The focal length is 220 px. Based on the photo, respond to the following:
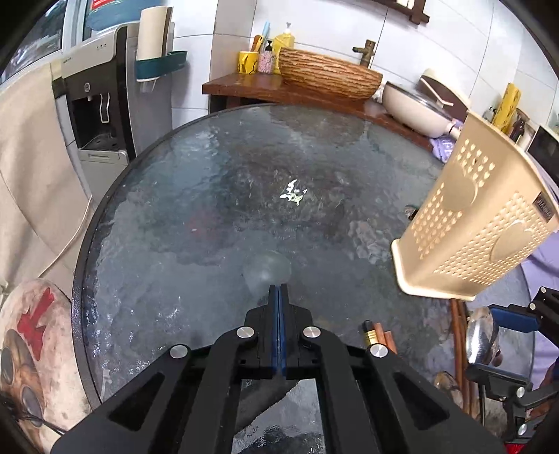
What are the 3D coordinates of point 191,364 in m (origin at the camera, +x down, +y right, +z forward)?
(0.047, -0.032, 0.063)

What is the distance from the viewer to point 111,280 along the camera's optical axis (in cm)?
13.0

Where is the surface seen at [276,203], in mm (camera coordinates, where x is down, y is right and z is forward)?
(-32, -2, 215)

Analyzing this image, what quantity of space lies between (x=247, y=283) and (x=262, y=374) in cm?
9.2

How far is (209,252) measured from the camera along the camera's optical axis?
0.165 meters

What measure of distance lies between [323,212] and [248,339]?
0.548ft

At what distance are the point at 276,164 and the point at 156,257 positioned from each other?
0.594 feet

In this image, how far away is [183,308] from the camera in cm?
13.3

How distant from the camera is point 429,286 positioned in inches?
6.31

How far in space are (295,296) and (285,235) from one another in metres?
0.058

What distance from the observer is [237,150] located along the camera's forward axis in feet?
0.887

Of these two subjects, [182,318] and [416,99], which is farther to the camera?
[416,99]

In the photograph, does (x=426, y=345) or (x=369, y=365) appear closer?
(x=369, y=365)

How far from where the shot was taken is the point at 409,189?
11.50 inches

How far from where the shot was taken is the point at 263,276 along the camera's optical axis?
160mm

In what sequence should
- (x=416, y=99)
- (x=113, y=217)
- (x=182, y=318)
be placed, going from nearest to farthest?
(x=182, y=318)
(x=113, y=217)
(x=416, y=99)

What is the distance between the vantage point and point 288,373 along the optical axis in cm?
6.5

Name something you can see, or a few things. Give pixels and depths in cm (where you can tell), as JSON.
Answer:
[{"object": "water dispenser", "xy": [94, 105]}, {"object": "cushioned chair", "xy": [31, 346]}, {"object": "woven basket", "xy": [328, 73], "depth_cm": 49.0}, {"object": "cream pan", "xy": [419, 108], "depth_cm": 48.0}, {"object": "wooden counter", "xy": [245, 84], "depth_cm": 55.2}, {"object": "table", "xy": [245, 196], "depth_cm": 21.4}]
